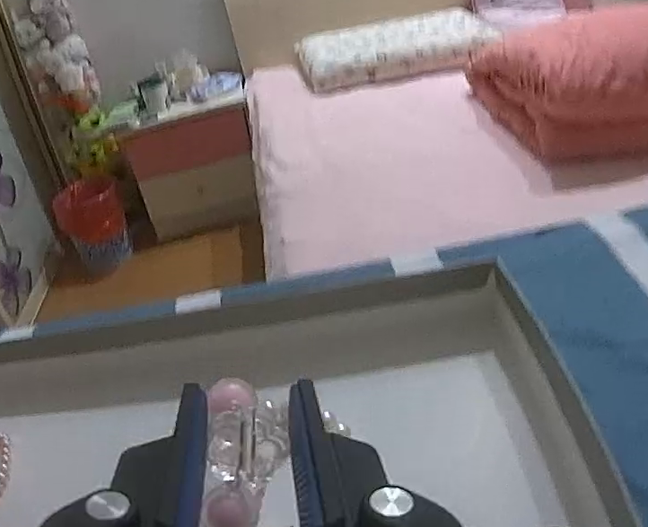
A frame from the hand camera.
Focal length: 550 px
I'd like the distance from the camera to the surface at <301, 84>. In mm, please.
~1760 millimetres
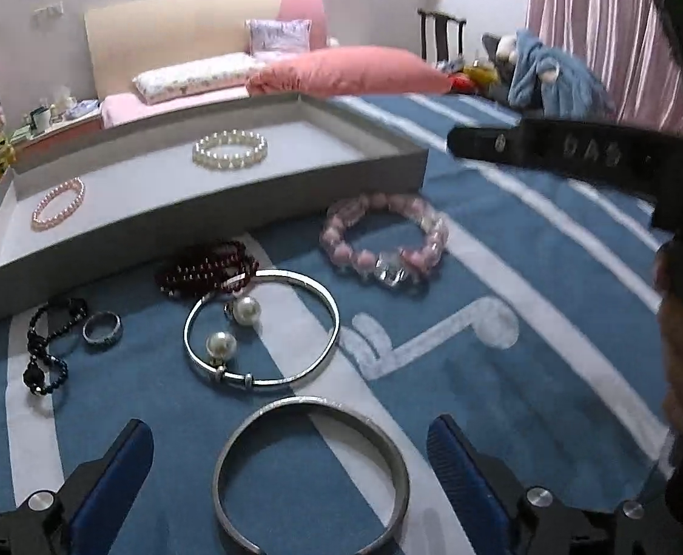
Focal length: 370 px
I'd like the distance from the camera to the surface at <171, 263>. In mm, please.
~187 millimetres
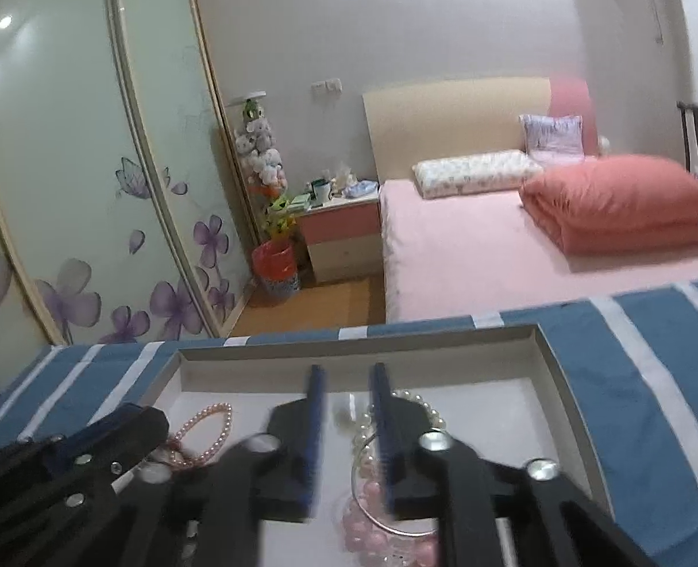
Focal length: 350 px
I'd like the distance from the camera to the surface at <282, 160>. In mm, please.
~2093 millimetres
